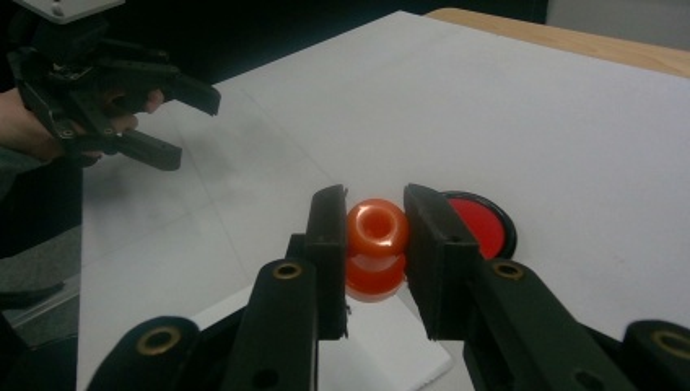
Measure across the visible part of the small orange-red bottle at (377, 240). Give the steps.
Real size ~ 2.8 cm
Edges: (377, 199), (377, 300)
Size in pixels = 300 - 199 = 101 px
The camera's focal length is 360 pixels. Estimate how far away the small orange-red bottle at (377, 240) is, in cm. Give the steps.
Distance from the camera = focal length * real size / size in pixels = 360 * 2.8 / 101 = 10.0 cm
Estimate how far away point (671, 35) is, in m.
1.255
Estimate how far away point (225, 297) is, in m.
0.225
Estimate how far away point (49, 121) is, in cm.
23.4
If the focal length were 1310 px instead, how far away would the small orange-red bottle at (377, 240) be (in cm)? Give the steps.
Distance from the camera = focal length * real size / size in pixels = 1310 * 2.8 / 101 = 36.3 cm
